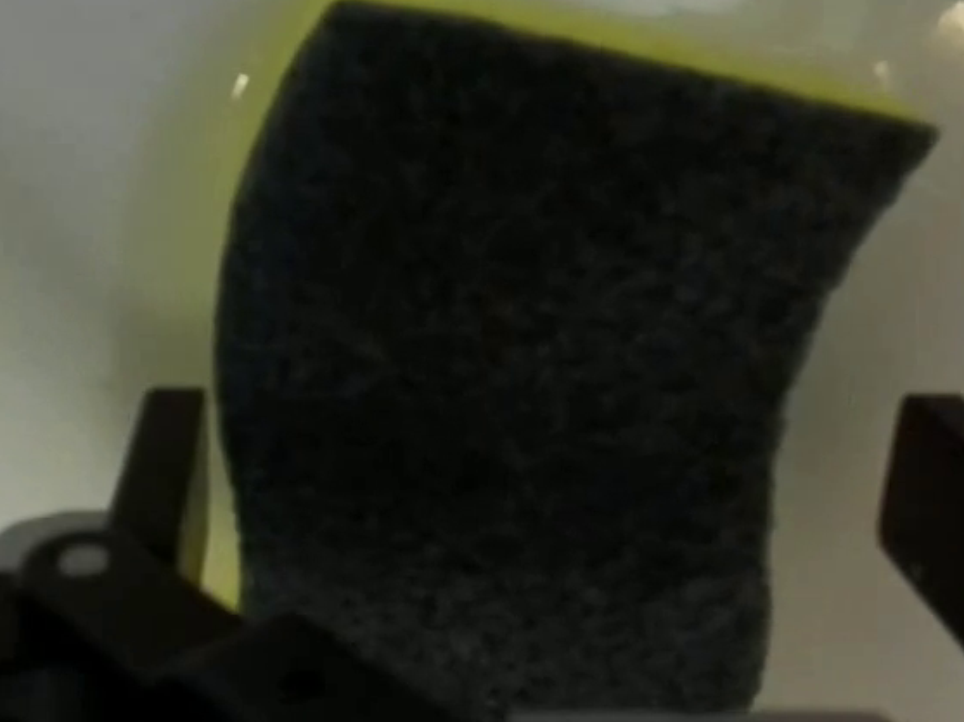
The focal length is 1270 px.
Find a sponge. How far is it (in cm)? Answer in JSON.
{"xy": [552, 220], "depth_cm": 14.8}
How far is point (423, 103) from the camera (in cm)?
14.6
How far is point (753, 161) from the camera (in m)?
0.15
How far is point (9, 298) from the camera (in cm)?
16.5
